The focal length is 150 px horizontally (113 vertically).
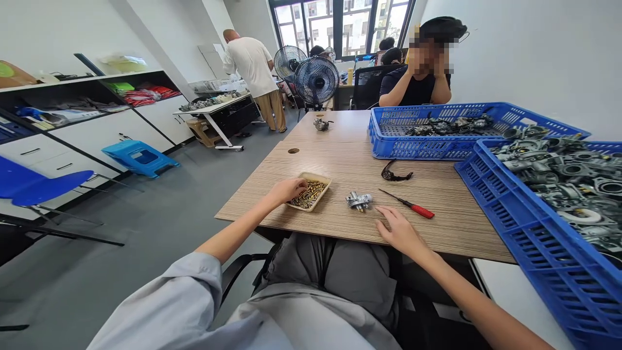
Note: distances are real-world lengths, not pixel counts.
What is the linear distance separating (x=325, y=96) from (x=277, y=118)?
108.3cm

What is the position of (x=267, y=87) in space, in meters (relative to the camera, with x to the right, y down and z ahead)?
(-0.568, -1.390, 1.865)

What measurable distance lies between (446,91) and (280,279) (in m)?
1.520

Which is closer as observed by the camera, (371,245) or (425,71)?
(371,245)

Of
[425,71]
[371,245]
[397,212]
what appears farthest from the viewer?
[425,71]

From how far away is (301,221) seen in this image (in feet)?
1.491

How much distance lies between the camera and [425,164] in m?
0.630

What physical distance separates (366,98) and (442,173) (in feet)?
5.427

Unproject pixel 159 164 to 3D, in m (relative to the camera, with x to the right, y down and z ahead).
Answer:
(-2.086, -0.173, 2.065)

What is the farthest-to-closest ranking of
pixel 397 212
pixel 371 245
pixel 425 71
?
pixel 425 71 → pixel 371 245 → pixel 397 212

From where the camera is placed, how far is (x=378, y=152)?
0.649 m

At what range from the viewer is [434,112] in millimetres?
771

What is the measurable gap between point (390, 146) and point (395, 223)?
1.265ft

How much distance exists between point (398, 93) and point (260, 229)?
1.420 metres

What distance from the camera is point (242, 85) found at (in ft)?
7.404

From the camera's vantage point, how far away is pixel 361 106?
1.799 metres

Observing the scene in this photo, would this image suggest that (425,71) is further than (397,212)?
Yes

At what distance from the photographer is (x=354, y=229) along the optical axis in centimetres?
42.6

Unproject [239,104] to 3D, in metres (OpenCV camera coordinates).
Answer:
(-1.280, -1.581, 2.632)

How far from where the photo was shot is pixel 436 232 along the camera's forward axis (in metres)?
0.396

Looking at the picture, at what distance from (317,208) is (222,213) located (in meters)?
0.320

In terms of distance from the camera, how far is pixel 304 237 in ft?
1.893
